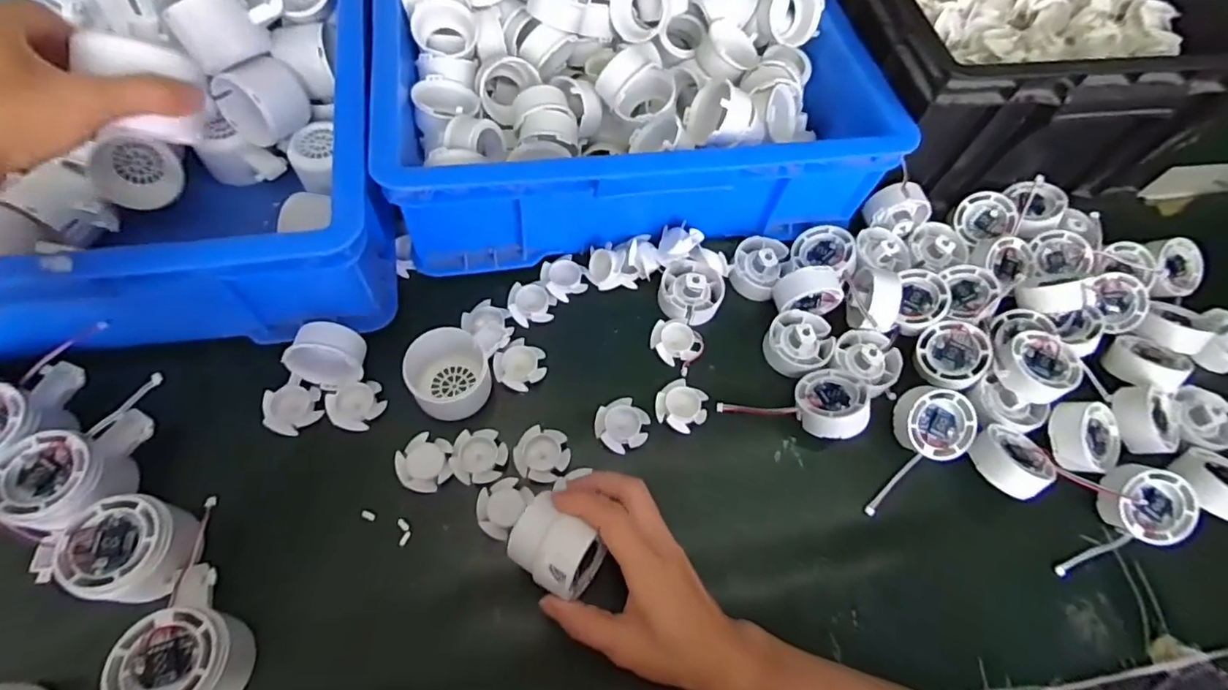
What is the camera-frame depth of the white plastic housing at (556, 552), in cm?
35.1
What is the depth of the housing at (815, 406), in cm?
44.7
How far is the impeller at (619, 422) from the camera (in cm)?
44.6
